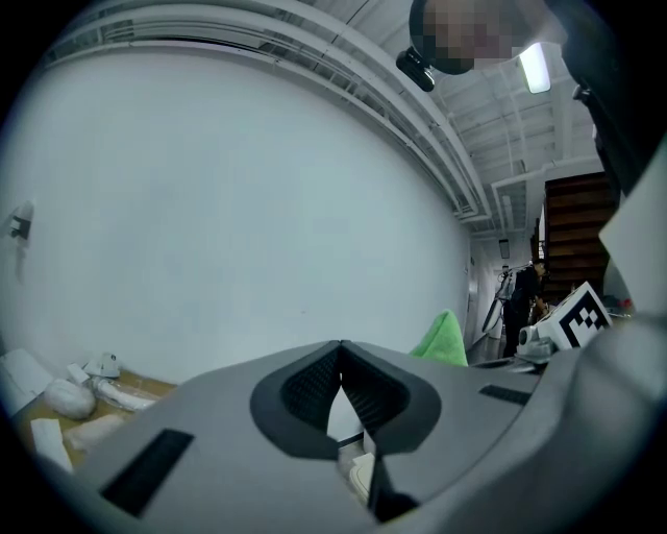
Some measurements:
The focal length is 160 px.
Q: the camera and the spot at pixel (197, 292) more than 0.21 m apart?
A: Yes.
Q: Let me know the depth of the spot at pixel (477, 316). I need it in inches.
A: 104.1 in.
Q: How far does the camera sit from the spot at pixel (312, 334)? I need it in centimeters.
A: 73.4 cm.
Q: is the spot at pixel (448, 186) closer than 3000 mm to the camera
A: Yes.
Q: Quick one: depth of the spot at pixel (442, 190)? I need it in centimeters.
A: 188.7 cm.
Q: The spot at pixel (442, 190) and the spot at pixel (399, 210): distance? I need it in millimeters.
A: 1375 mm.
